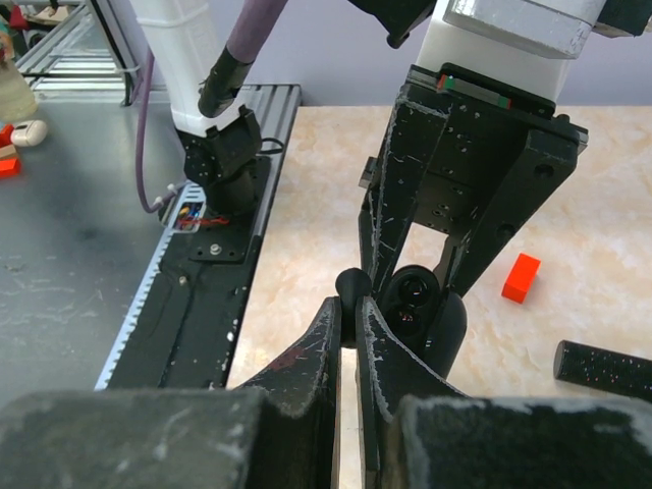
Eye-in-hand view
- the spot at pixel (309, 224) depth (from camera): 58.5 cm.
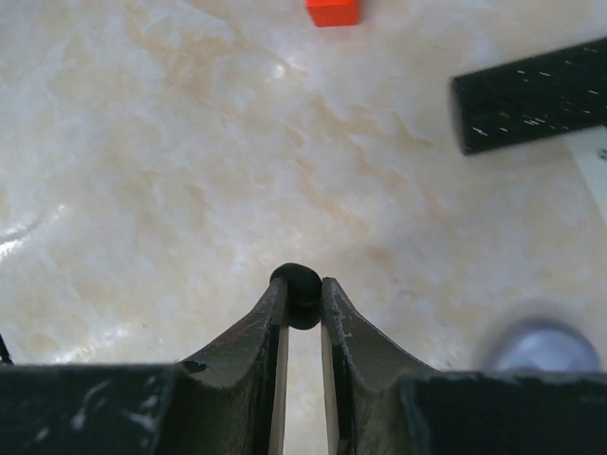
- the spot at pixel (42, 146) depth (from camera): 27.8 cm.
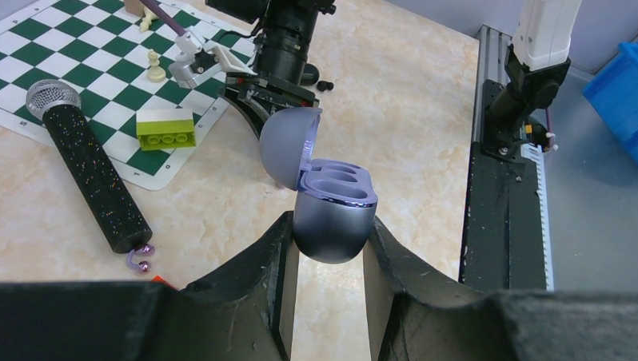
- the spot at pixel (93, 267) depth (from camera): 35.1 cm.
